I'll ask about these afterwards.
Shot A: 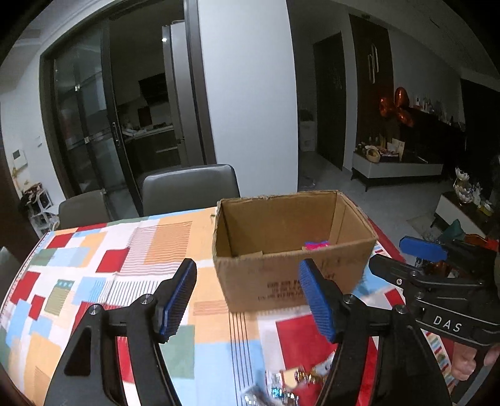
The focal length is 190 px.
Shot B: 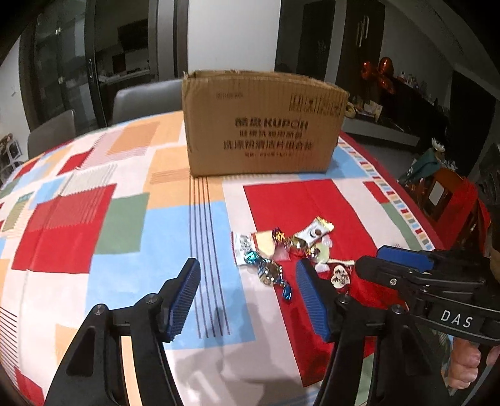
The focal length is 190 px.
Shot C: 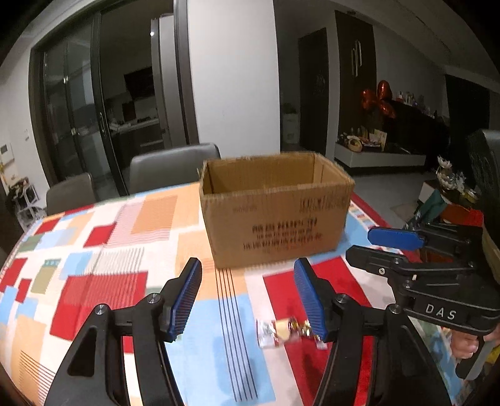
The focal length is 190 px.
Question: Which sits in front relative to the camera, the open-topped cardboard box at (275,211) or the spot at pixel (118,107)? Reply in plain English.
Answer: Comparing the open-topped cardboard box at (275,211) with the spot at pixel (118,107), the nearer to the camera is the open-topped cardboard box at (275,211).

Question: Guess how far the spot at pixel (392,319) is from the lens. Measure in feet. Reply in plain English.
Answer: From the look of it, the spot at pixel (392,319) is 0.2 feet from the camera.

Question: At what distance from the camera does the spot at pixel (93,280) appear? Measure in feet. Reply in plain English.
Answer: The spot at pixel (93,280) sits 1.0 feet from the camera.

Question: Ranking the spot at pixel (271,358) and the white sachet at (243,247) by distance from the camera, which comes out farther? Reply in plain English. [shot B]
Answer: Comparing the spot at pixel (271,358) with the white sachet at (243,247), the object at greater depth is the white sachet at (243,247).

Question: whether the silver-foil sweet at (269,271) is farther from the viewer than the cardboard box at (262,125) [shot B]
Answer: nope

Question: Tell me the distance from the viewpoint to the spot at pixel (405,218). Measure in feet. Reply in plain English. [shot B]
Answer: The spot at pixel (405,218) sits 0.9 feet from the camera.

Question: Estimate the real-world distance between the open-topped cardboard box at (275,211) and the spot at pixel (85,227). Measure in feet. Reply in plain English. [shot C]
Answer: In the real scene, the open-topped cardboard box at (275,211) and the spot at pixel (85,227) are separated by 2.0 feet, point to point.

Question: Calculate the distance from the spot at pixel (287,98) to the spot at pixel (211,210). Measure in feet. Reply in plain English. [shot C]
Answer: From the spot at pixel (287,98) to the spot at pixel (211,210) it is 12.1 feet.

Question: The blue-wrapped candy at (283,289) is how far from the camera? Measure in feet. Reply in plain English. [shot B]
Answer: The blue-wrapped candy at (283,289) sits 0.6 feet from the camera.

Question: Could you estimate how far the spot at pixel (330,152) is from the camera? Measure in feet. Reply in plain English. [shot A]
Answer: The spot at pixel (330,152) appears at a camera distance of 9.3 feet.

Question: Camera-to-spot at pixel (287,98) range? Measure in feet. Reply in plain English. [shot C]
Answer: Looking through the camera, the spot at pixel (287,98) is about 10.3 feet away.

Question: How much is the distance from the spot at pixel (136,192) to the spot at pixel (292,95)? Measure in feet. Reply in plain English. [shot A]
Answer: The spot at pixel (292,95) lies at a distance from the spot at pixel (136,192) of about 4.7 feet.

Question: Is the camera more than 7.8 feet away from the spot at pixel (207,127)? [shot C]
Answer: nope

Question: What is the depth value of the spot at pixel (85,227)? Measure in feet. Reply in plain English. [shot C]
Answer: The camera sees the spot at pixel (85,227) at a depth of 1.5 feet.

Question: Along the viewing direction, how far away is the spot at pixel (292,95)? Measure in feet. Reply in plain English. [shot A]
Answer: In camera coordinates, the spot at pixel (292,95) has a depth of 3.6 feet.

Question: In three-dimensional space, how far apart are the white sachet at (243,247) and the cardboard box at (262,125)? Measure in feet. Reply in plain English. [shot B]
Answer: Taking depth into account, the white sachet at (243,247) and the cardboard box at (262,125) are 0.5 feet apart.

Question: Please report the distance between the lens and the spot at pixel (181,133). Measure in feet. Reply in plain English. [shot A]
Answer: The camera is separated from the spot at pixel (181,133) by 4.6 feet.

